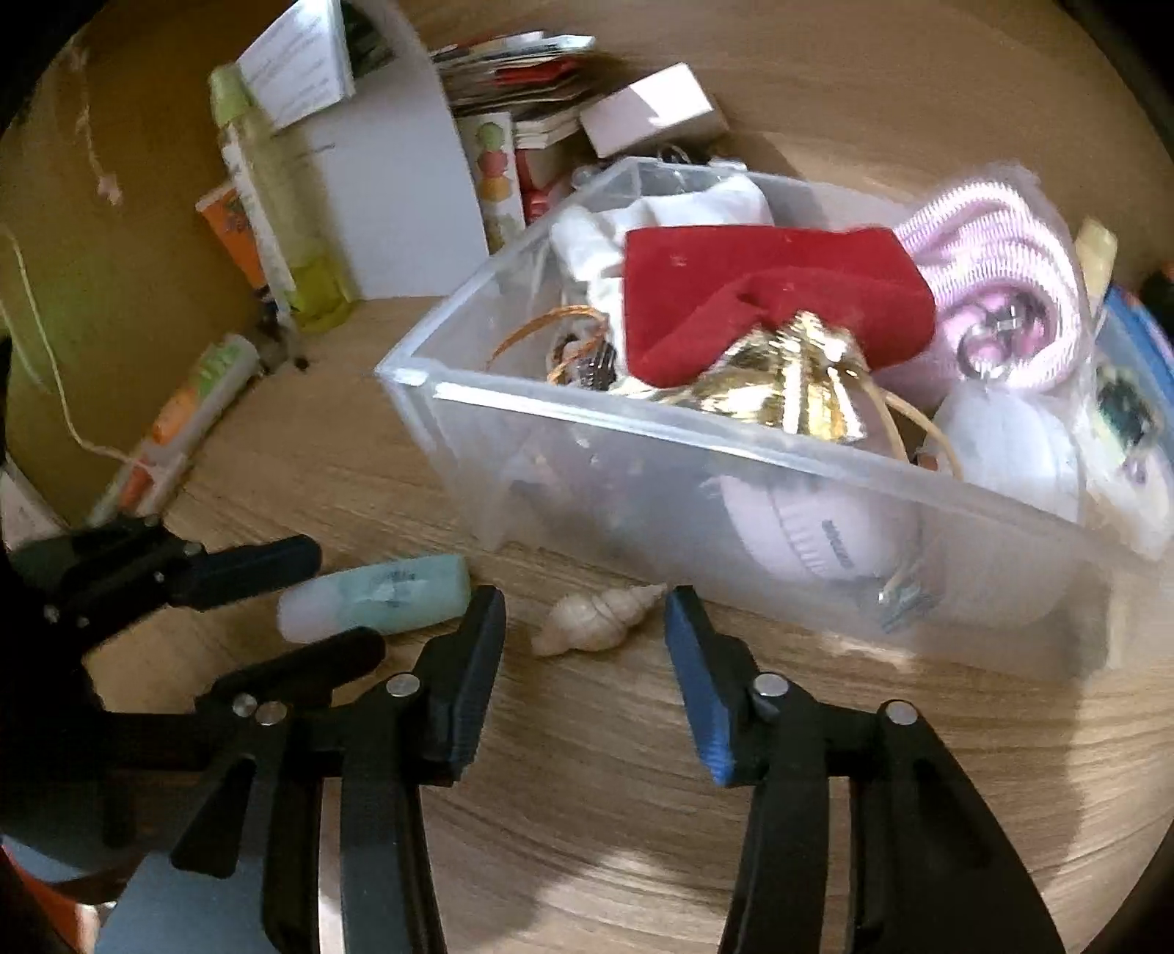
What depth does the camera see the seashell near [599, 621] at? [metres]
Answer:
approx. 0.12 m
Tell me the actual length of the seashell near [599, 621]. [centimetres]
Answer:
approx. 3 cm
